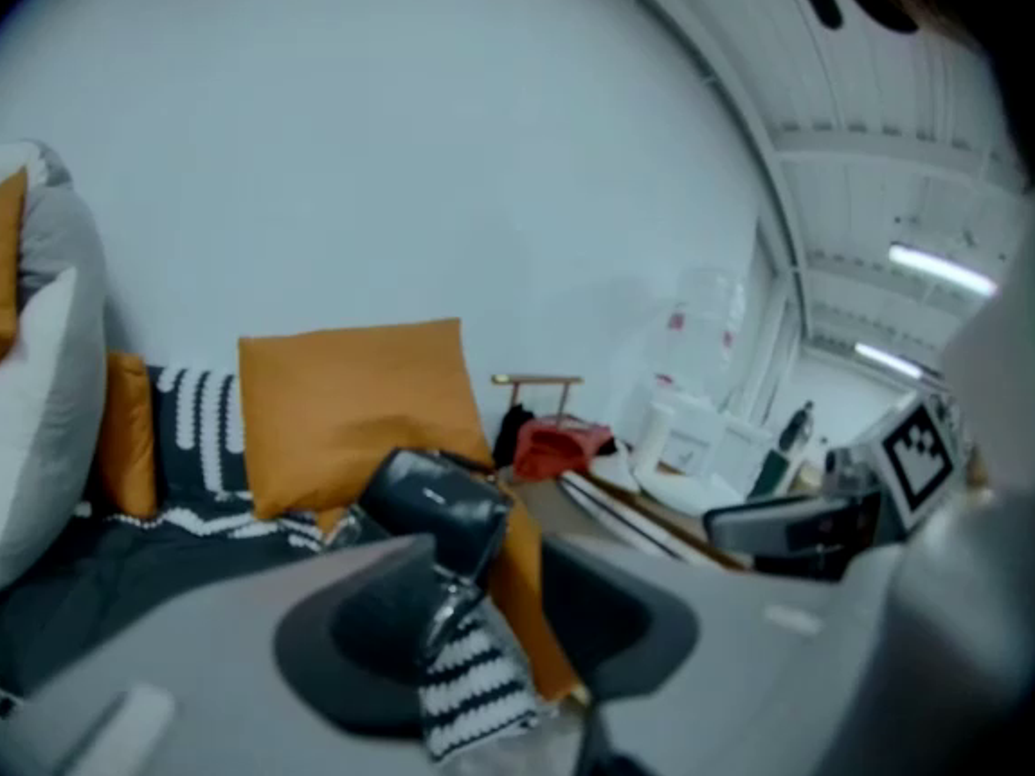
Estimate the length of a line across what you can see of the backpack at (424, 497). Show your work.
Actual span ≈ 24.0 cm
Endpoints: (379, 468), (500, 547)
Span in the image = sqrt((500 - 379)^2 + (547 - 468)^2) = 145 px
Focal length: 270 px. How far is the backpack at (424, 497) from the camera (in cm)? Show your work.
Distance from the camera = focal length * actual span / span in the image = 270 * 24.0 / 145 = 44.7 cm
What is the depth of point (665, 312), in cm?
108.2
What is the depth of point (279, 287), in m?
0.49
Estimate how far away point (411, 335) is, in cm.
60.5
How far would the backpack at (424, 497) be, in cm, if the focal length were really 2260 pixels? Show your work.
Distance from the camera = focal length * actual span / span in the image = 2260 * 24.0 / 145 = 374.1 cm
